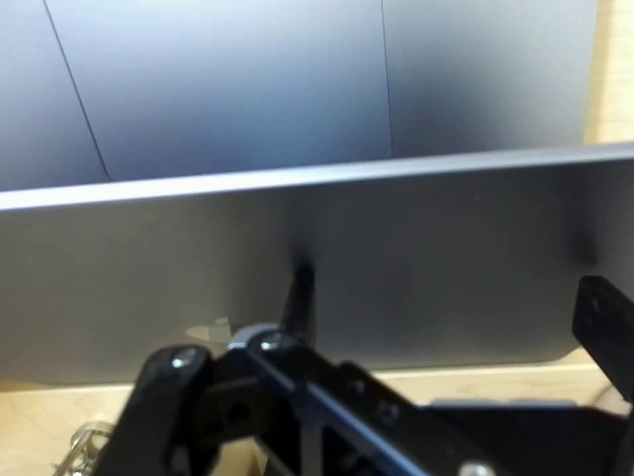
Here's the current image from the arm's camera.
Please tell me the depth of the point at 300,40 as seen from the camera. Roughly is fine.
Depth: 9 inches.
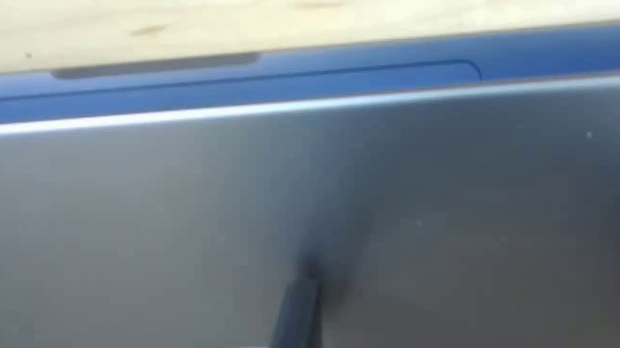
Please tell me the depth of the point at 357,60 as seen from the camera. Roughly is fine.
Depth: 7 inches.
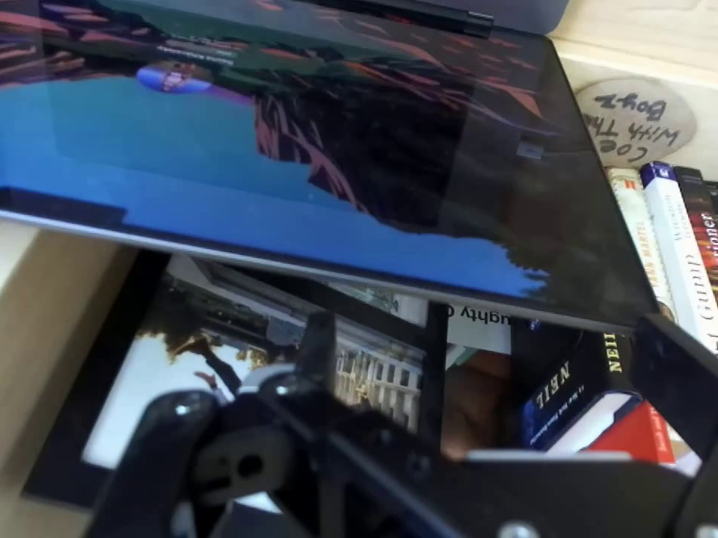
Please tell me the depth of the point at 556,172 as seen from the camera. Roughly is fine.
Depth: 8 inches.
